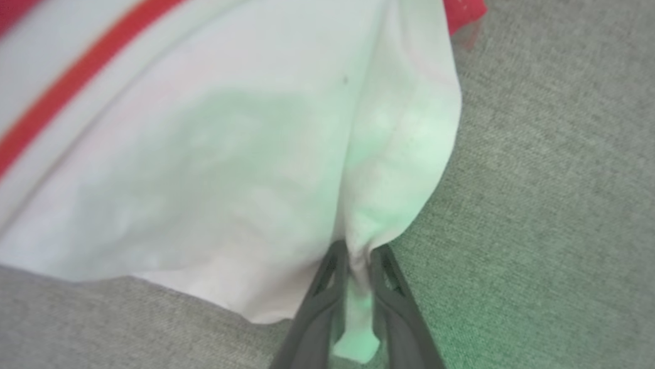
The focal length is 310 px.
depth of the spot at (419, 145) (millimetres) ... 87
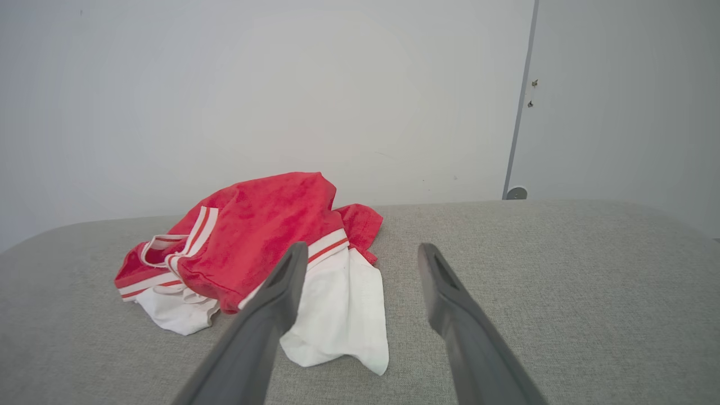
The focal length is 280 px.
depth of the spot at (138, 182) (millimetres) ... 666
